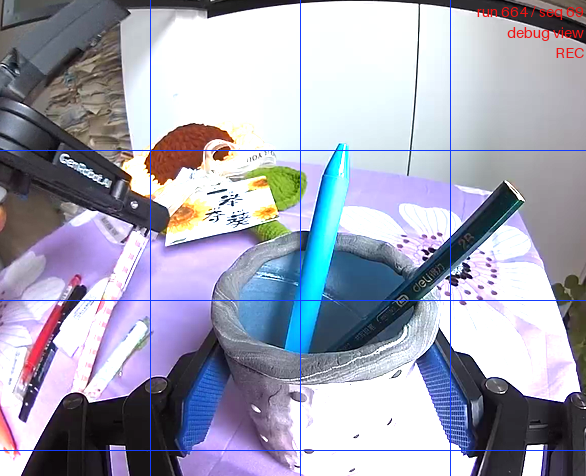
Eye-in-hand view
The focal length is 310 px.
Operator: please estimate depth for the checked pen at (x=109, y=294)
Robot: 17.6 cm
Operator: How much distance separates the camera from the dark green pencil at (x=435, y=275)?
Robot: 7.8 cm
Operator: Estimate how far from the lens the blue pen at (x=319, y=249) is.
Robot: 11.1 cm
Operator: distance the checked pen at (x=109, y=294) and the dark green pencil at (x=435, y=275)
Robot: 18.8 cm
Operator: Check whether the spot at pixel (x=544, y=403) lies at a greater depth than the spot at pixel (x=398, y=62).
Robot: no
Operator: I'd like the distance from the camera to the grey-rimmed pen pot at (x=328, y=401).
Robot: 7.4 cm
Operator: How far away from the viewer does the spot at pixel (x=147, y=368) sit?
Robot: 17.8 cm
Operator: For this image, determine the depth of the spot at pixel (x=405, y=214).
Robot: 34.0 cm
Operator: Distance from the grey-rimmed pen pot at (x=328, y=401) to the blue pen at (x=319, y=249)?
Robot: 5.3 cm
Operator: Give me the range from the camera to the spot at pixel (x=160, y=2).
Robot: 48.9 cm
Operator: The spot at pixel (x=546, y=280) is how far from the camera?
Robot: 21.9 cm
